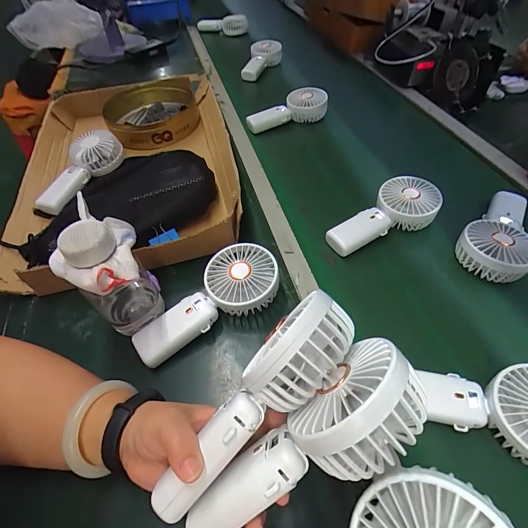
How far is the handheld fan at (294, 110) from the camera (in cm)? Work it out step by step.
Edge pixels: (246, 117), (327, 101)
Actual span ≈ 19.0 cm
Span in the image = sqrt((327 - 246)^2 + (117 - 101)^2) = 83 px
Focal length ≈ 310 px
Distance from the camera = focal length * actual span / span in the image = 310 * 19.0 / 83 = 71.0 cm
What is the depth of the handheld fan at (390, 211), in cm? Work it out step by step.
Edge pixels: (325, 235), (441, 193)
Actual span ≈ 18.6 cm
Span in the image = sqrt((441 - 325)^2 + (235 - 193)^2) = 123 px
Distance from the camera = focal length * actual span / span in the image = 310 * 18.6 / 123 = 46.9 cm
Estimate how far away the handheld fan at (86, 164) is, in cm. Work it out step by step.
Edge pixels: (34, 208), (119, 141)
Actual span ≈ 18.6 cm
Span in the image = sqrt((119 - 34)^2 + (208 - 141)^2) = 108 px
Distance from the camera = focal length * actual span / span in the image = 310 * 18.6 / 108 = 53.4 cm
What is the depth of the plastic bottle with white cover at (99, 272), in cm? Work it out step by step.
Edge pixels: (67, 227), (162, 314)
Actual span ≈ 13.5 cm
Span in the image = sqrt((162 - 67)^2 + (314 - 227)^2) = 129 px
Distance from the camera = focal length * actual span / span in the image = 310 * 13.5 / 129 = 32.4 cm
